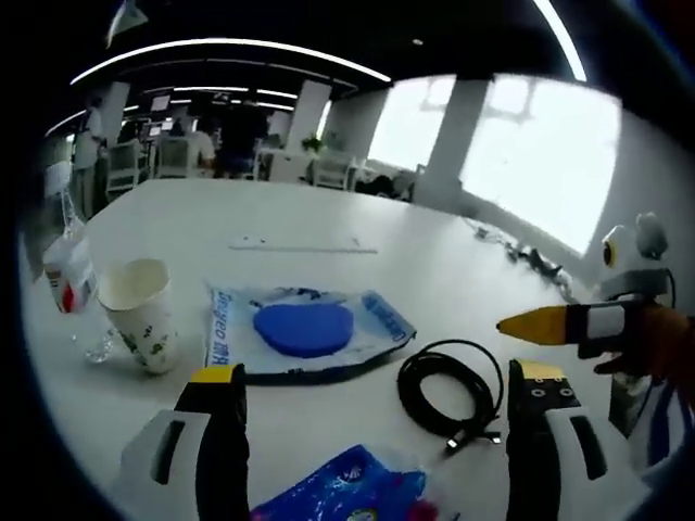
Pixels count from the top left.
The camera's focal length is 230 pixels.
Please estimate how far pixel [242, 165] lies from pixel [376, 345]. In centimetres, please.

~248.5 cm

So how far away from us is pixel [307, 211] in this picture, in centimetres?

The camera is 60.7 cm from pixel [307, 211].

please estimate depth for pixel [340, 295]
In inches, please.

11.6 in or so.

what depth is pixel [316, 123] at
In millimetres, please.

The depth is 4638 mm.

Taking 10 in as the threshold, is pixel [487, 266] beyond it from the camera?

yes

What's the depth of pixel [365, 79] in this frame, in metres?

Approximately 3.875 m.

